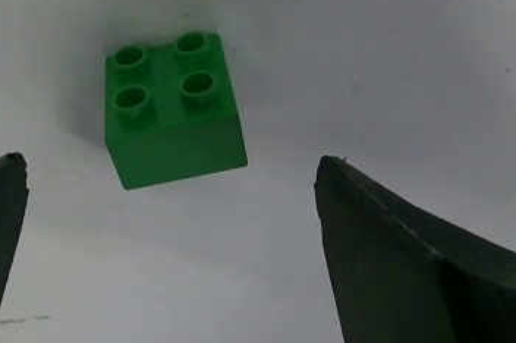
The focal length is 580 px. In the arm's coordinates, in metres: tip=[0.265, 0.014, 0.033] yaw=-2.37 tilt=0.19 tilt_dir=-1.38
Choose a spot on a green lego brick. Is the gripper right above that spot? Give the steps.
Green lego brick: at (172, 116)
Where the gripper would land: (168, 166)
Offset right in the image ~ 0.002 m
Offset up in the image ~ 0.022 m
Image right, in the arm's axes = (cos(yaw), sin(yaw)) = (cos(-2.37), sin(-2.37)) = (-0.717, -0.697)
Image up, in the arm's axes = (-sin(yaw), cos(yaw)) = (0.697, -0.717)
Move = offset right * image right + offset up * image up = 0.002 * (-0.717, -0.697) + 0.022 * (0.697, -0.717) = (0.014, -0.017) m
Target = tip + move = (0.265, 0.014) + (0.014, -0.017) = (0.279, -0.003) m
Distance to move = sqrt(0.014**2 + (-0.017)**2) = 0.022 m
Lined up (within 0.02 m)? 0.022 >= 0.02, so no
